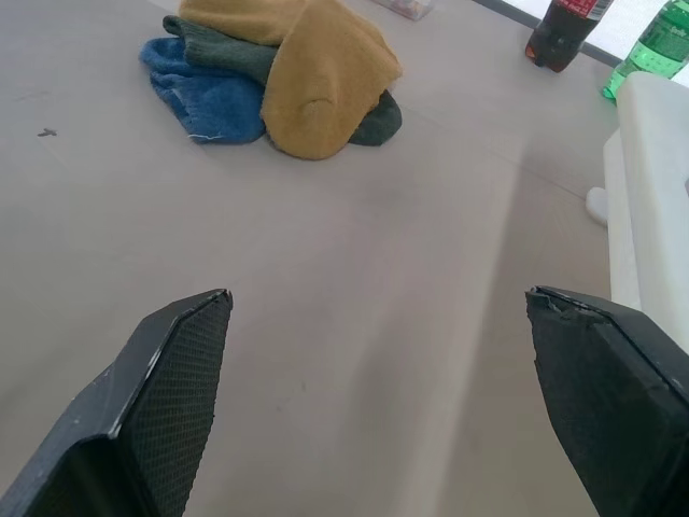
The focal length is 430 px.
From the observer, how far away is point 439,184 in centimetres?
31.0

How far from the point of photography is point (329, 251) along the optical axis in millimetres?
240

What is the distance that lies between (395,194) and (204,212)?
12.6cm

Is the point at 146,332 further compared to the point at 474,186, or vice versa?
the point at 474,186

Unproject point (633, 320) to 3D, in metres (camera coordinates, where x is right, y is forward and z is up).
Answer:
(0.050, 0.072, -0.011)

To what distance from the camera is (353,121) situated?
29.7cm

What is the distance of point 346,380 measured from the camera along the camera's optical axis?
0.634 ft

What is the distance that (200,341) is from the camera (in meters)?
0.082

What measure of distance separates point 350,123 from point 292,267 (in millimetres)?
124

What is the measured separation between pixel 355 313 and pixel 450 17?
0.498 metres

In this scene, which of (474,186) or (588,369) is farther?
(474,186)

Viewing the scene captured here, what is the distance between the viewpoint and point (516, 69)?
500 millimetres

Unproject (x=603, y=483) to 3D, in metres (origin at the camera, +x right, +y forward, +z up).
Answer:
(0.043, 0.068, -0.037)

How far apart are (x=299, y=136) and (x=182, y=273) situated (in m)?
0.120

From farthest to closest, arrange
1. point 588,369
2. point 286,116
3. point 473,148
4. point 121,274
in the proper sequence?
point 473,148
point 286,116
point 121,274
point 588,369

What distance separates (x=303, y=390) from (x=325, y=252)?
0.269 feet

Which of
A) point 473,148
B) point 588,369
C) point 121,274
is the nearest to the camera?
point 588,369

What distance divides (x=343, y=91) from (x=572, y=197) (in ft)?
0.684

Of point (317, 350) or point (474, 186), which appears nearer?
point (317, 350)

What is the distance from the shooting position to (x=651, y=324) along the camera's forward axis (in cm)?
7.0

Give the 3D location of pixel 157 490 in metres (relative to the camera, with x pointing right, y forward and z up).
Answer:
(-0.027, 0.063, -0.035)

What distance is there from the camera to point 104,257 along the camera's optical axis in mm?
198

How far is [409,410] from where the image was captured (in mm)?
192
